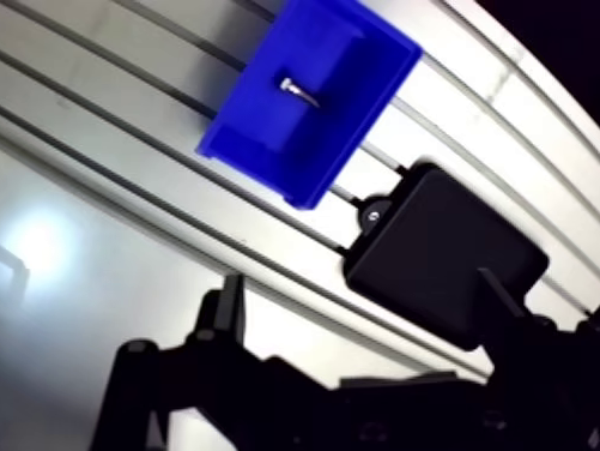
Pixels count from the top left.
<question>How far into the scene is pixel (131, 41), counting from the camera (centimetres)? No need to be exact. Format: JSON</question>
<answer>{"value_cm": 36}</answer>
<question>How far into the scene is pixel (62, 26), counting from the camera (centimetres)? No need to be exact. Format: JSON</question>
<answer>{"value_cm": 35}</answer>
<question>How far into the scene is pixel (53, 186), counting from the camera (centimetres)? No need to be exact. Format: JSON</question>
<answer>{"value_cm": 39}</answer>
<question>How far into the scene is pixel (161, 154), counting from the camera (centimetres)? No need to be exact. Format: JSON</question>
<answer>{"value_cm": 40}</answer>
